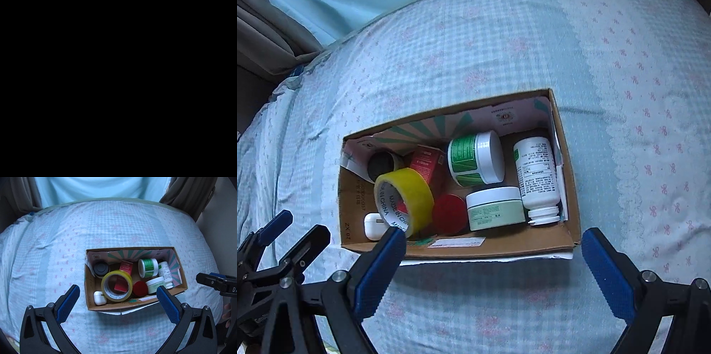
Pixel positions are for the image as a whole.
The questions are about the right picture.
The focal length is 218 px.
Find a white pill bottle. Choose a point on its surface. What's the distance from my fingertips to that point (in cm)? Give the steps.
Where the fingertips would meet: pixel (493, 229), depth ≈ 12.9 cm
White pill bottle: pixel (536, 175), depth ≈ 25.4 cm
Ahead = object depth − fingertip depth = 25.4 − 12.9 = 12.5 cm
Right of the fingertips ≈ 5.1 cm
Down from the fingertips ≈ -2.9 cm
Total distance = √(ahead² + right² + down²) = √(12.5² + 5.1² + (-2.9)²) = 13.8 cm
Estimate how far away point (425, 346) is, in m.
0.274
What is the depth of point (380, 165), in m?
0.315
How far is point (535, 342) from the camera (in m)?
0.242
